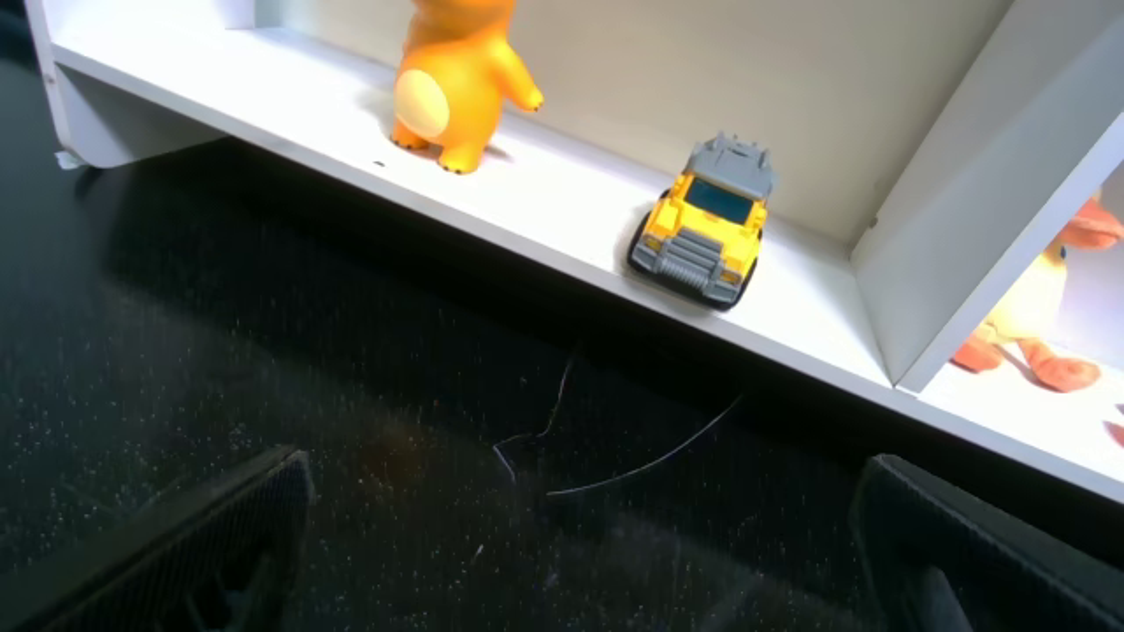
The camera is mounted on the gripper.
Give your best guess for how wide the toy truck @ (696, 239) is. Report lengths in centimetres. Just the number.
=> 5.4
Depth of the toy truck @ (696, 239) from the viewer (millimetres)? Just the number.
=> 276
